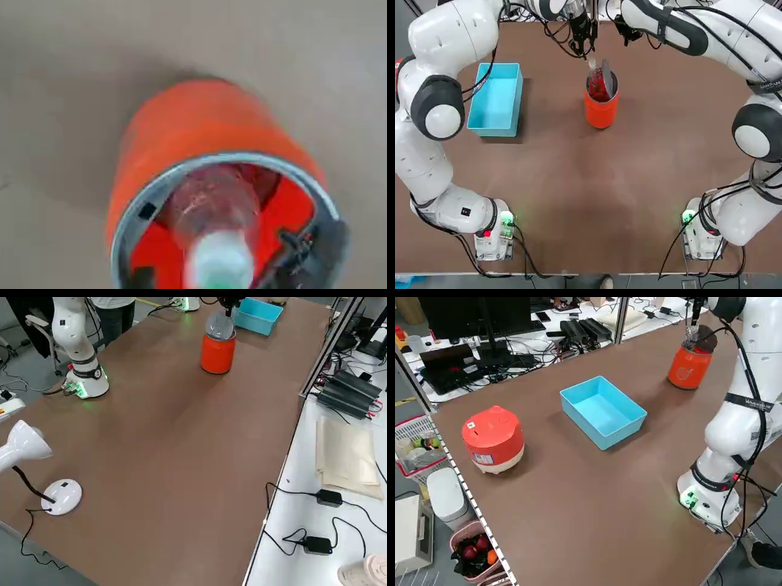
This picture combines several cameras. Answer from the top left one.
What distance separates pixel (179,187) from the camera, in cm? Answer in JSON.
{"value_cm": 28.0}

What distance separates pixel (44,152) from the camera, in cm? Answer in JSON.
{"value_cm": 46.4}

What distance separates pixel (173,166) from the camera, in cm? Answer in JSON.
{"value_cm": 25.6}

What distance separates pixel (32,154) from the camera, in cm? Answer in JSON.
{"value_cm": 46.4}

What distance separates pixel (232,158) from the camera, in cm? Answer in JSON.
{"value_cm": 25.4}

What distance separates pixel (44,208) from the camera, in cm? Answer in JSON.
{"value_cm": 48.4}

